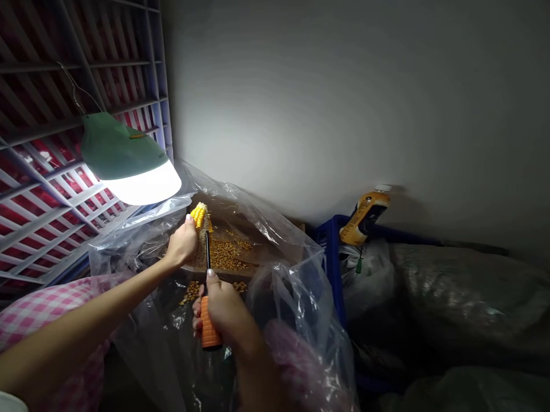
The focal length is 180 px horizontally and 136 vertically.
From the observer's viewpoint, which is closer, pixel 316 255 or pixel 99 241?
pixel 99 241

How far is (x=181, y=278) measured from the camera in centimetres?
40.3

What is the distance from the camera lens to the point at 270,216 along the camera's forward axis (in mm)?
484

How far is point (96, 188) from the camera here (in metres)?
0.232

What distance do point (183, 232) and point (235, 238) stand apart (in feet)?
1.479

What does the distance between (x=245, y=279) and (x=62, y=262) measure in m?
0.383

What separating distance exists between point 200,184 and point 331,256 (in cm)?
46.6

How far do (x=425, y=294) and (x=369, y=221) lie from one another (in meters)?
0.228

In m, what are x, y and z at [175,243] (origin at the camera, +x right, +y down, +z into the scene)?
(-0.173, 0.088, 0.286)

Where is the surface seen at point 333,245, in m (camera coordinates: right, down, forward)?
(0.146, 0.138, 0.512)

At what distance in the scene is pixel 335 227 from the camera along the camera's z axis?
1.876 feet

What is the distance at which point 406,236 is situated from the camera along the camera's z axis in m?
0.672

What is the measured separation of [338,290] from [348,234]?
19.0 cm

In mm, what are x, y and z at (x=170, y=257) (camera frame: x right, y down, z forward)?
(-167, 110, 262)

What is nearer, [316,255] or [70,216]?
[70,216]

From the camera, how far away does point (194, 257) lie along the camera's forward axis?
0.304 meters

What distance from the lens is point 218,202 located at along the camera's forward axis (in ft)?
1.896

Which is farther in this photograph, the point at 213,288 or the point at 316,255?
the point at 316,255

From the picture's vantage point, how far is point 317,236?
650 millimetres

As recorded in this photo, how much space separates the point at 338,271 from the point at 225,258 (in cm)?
39.7

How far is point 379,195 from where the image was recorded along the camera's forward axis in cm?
49.8
